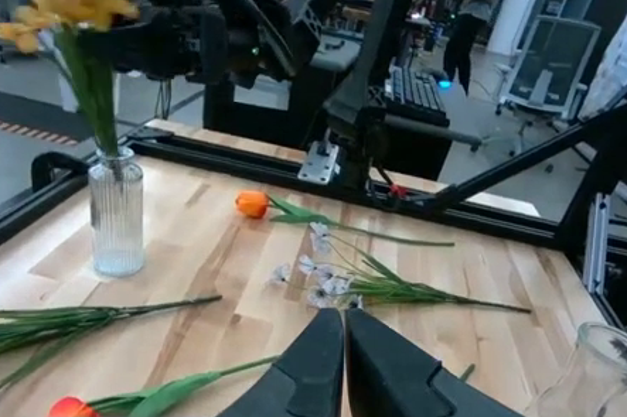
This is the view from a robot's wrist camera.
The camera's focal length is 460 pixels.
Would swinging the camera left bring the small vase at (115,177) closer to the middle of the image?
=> yes
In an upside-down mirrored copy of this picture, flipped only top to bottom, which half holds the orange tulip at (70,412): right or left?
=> left
